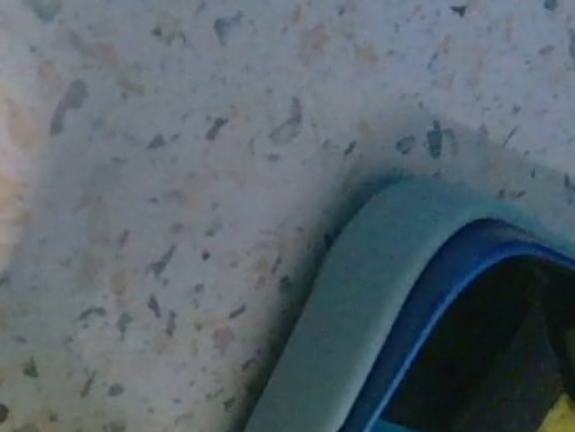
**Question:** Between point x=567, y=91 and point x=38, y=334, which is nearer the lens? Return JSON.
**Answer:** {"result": "point x=38, y=334"}

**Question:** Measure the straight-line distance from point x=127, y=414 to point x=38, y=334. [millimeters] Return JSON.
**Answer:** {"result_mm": 17}

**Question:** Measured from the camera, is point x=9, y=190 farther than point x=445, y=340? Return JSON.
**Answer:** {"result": false}

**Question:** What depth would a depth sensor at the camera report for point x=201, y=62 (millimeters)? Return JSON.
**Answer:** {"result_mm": 77}

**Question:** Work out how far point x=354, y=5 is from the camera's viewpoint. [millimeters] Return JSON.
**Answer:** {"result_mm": 89}

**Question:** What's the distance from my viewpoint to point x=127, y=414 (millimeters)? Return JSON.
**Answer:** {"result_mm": 85}

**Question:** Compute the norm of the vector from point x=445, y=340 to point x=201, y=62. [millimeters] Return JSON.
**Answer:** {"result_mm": 54}

